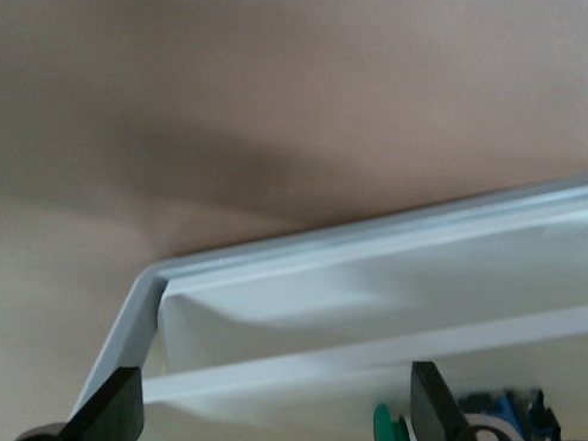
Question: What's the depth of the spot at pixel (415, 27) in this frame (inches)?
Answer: Its depth is about 7.7 in.

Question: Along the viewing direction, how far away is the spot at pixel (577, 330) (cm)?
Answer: 17.5 cm.

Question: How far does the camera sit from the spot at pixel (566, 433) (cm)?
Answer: It's 21.9 cm away.

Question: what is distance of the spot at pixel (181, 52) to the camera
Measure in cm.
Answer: Around 21.0 cm.

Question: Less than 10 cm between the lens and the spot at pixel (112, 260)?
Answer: No

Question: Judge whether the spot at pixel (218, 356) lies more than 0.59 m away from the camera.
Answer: No

